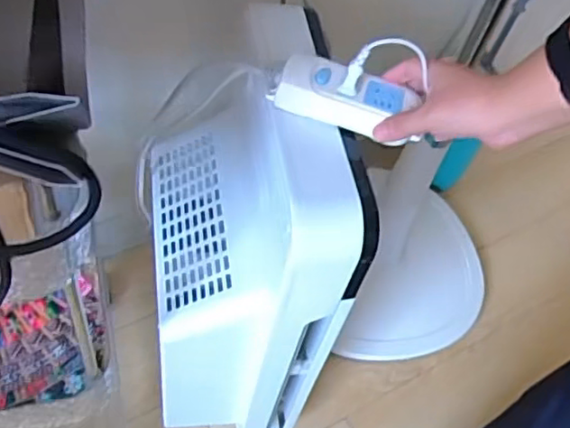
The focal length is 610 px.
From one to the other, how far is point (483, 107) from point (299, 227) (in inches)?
6.62

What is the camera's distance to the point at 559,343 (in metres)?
1.113

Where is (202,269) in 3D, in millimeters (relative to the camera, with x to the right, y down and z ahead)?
(-87, 59, 640)

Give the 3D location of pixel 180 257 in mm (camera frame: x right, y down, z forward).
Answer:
(-114, 48, 662)

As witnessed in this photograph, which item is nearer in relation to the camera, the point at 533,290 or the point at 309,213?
the point at 309,213

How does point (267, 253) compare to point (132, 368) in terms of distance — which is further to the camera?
point (132, 368)

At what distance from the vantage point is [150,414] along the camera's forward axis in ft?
3.029

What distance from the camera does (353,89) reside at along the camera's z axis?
0.527 m

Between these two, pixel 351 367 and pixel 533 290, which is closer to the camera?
pixel 351 367

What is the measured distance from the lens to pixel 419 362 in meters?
1.048

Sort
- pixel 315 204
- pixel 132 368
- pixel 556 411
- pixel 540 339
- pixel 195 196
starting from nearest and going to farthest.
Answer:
pixel 315 204 < pixel 556 411 < pixel 195 196 < pixel 132 368 < pixel 540 339

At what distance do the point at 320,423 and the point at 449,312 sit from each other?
31.6 cm

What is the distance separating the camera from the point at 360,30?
1.004 metres

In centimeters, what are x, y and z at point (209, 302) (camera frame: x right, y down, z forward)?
(-7.7, 9.0, 62.0)

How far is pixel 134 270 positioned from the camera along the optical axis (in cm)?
106.7

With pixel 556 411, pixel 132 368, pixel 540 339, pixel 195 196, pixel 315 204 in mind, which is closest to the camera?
pixel 315 204

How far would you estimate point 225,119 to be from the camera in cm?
73.2

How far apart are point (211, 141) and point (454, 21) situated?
0.549 m

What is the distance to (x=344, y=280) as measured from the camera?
1.766 ft

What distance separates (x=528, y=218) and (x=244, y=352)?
2.618 feet

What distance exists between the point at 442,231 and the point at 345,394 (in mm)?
362

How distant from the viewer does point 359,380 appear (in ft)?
3.311

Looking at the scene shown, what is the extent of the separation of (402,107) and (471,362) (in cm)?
66.8
